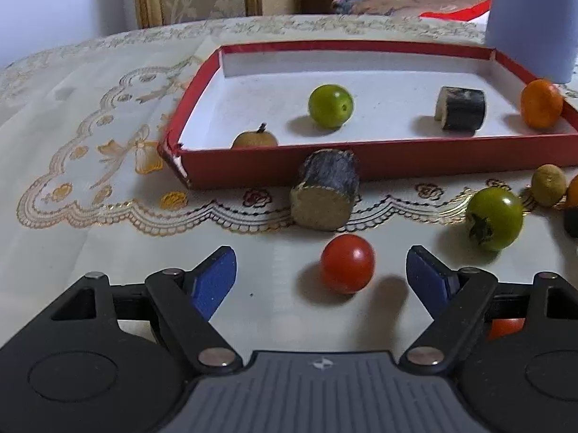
**Question:** Flicking between left and right images of a stereo camera here, which would appear to jump less: the red tomato @ x=347, y=259 or the blue kettle?
**Answer:** The blue kettle.

**Question:** On the horizontal interval spanning the centers of the blue kettle and the red tomato @ x=347, y=259, which end, left or right, is the red tomato @ x=347, y=259 at?
**Answer:** Left.

**Question:** To drag a selection box from the center of the orange @ x=539, y=96 to the center of the blue kettle in top-origin pixel coordinates, would the y displacement be negative or positive?
**Answer:** Negative.

**Question:** With col = int(2 * x / width), which index would the blue kettle get, column 1 or column 0?
**Answer:** Column 1.

**Question:** A list sorted from nearest to farthest from the camera puts the red tomato @ x=347, y=259 before the blue kettle. Is that order correct or wrong?
**Answer:** Correct.

**Question:** Which half of the picture (right or left) would you mask so that the orange @ x=539, y=96 stays visible?
**Answer:** Left.

